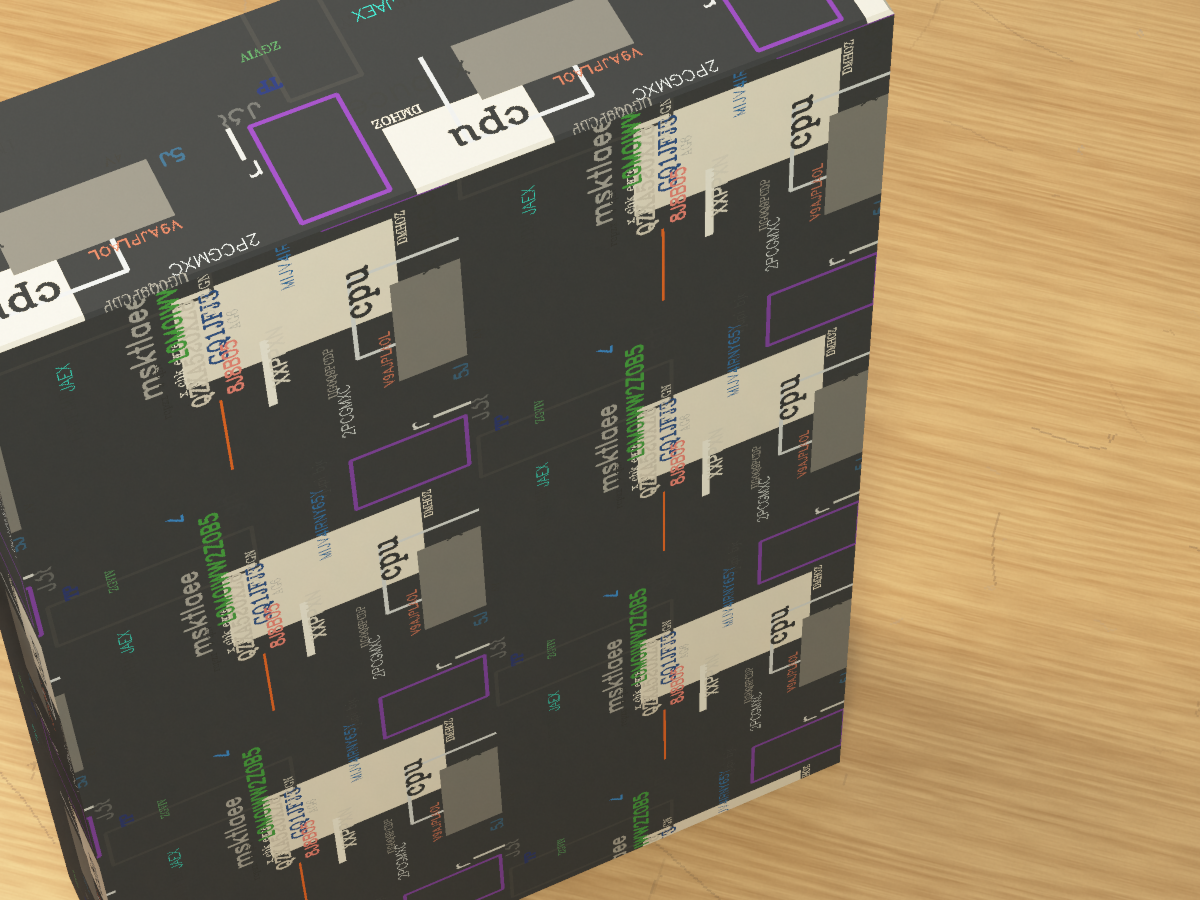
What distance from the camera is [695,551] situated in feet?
2.88

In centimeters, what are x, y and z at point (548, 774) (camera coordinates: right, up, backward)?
(-1.2, -7.9, -92.9)

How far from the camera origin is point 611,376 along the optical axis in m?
0.80

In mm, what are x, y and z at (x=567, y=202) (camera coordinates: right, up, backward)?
(-6, 48, -749)

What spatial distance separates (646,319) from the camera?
79.4cm

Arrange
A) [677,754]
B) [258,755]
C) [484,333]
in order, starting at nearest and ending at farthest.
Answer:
[484,333], [258,755], [677,754]

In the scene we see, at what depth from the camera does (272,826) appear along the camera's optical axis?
888 mm

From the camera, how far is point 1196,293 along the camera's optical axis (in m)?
1.08

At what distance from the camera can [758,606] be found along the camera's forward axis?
35.84 inches

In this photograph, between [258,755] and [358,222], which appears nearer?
[358,222]

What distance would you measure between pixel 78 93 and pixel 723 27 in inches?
4.94

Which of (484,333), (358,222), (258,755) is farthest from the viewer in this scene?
(258,755)

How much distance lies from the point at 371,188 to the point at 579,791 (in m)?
0.26

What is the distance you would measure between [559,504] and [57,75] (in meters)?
0.35

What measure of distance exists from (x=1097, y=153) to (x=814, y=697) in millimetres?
227

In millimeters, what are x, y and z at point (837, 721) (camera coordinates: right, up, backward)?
(60, -69, -976)

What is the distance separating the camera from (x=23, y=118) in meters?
0.74

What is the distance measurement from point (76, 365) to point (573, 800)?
264mm

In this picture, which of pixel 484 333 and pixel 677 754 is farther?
pixel 677 754

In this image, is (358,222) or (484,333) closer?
(358,222)

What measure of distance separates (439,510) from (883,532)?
0.25 meters

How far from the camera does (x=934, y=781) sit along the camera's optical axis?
0.99 meters

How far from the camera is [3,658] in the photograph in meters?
1.02
